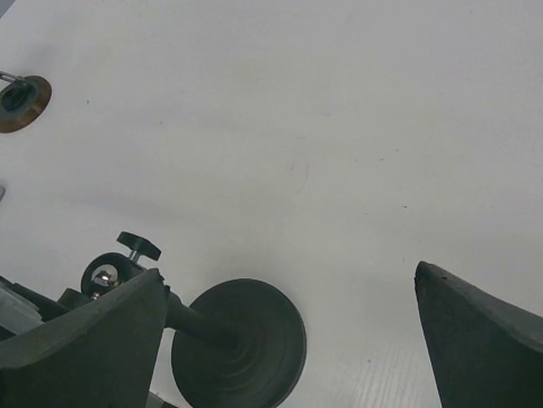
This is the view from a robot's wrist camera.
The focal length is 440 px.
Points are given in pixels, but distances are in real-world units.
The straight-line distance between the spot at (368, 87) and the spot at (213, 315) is two hundred seventy millimetres.
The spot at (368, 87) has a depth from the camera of four hundred forty-seven millimetres.
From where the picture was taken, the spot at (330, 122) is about four hundred thirty-nine millimetres away.
